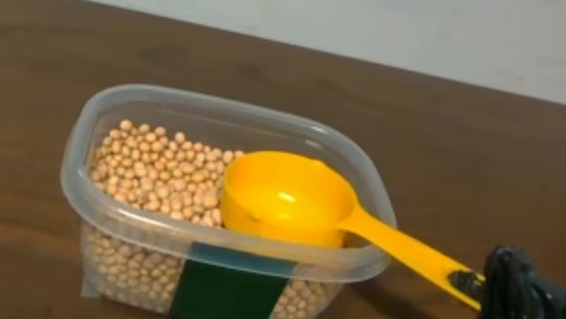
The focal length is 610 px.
<question>Camera distance of the spot at pixel 363,310?</question>
<answer>About 34.7 centimetres.</answer>
<question>Camera distance of the spot at pixel 470,34?</question>
<answer>About 67.5 centimetres.</answer>
<question>Camera distance of the spot at pixel 224,243?</question>
<answer>About 25.3 centimetres.</answer>
<question>Camera distance of the spot at pixel 496,133?</question>
<answer>About 62.5 centimetres.</answer>
<question>Camera distance of the spot at pixel 32,161?</question>
<answer>About 35.6 centimetres.</answer>
